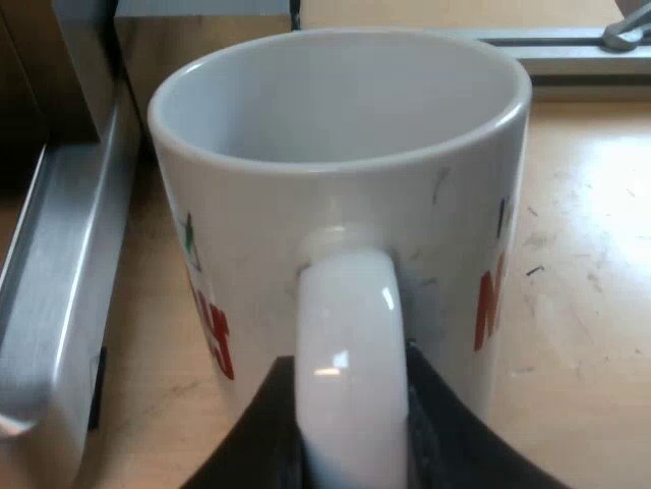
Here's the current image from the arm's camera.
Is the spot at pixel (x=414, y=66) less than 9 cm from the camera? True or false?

false

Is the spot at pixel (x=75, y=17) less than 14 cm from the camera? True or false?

false

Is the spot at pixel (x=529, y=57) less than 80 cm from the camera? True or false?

true

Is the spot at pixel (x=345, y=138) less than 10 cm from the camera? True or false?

false

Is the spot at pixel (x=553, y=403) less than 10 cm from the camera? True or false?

false

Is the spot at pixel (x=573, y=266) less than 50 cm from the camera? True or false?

true

